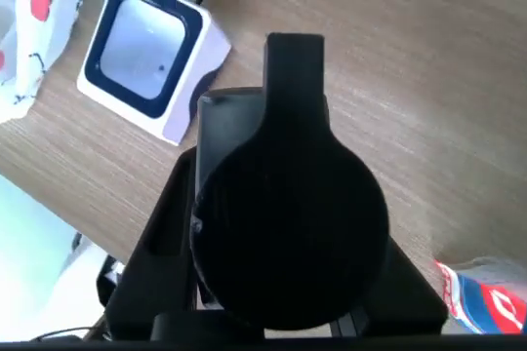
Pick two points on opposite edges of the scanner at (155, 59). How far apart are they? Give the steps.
Real size ≈ 10.2 cm
Opposite edges: (97, 27), (207, 87)
Size in pixels = √((207 - 97)² + (87 - 27)²) = 125 px
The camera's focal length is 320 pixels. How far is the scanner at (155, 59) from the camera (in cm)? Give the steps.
Depth = focal length × real size / size in pixels = 320 × 10.2 / 125 = 26.1 cm
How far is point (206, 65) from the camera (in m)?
0.260
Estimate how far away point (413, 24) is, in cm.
26.1
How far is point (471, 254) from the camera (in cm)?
25.3
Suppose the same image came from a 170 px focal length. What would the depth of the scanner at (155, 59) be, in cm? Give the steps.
Depth = focal length × real size / size in pixels = 170 × 10.2 / 125 = 13.9 cm
